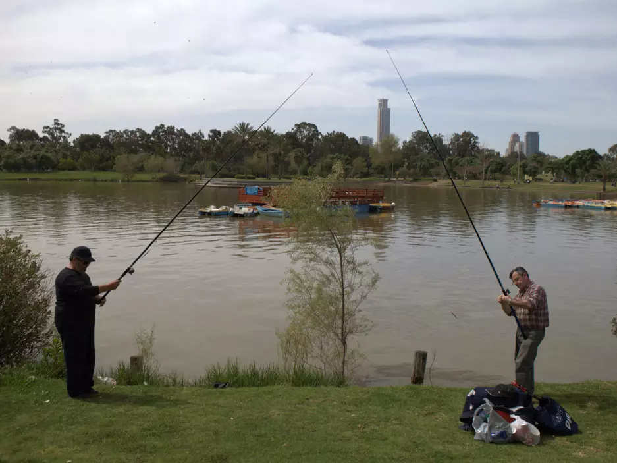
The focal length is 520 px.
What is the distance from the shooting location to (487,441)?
580 centimetres

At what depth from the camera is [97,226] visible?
119ft

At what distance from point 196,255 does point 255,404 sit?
19.7 meters

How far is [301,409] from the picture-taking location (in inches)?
264

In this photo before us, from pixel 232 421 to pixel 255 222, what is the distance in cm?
3546

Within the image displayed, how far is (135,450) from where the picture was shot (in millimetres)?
5286

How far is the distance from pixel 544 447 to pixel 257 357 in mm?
7723

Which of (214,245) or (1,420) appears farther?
(214,245)

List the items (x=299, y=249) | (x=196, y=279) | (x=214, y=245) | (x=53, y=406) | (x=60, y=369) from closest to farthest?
(x=53, y=406) < (x=60, y=369) < (x=299, y=249) < (x=196, y=279) < (x=214, y=245)

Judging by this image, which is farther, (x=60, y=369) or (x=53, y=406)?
(x=60, y=369)

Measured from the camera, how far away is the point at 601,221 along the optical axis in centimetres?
4570

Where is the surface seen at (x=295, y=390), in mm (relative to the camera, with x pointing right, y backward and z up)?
(-196, -7664, -2360)

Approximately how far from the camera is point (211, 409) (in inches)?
257

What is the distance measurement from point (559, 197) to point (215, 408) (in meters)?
79.4

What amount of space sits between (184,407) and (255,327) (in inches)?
311

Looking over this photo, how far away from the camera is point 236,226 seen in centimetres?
3894

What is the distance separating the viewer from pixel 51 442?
5.35 meters

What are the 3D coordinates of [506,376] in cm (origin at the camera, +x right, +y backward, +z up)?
(439, -1142, -321)

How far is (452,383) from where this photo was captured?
11029 millimetres

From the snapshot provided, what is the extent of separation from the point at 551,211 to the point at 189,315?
4923 cm

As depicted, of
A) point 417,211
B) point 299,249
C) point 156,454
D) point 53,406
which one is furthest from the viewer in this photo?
point 417,211

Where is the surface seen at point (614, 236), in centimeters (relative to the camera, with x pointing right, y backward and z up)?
(2147, -3614, -33)
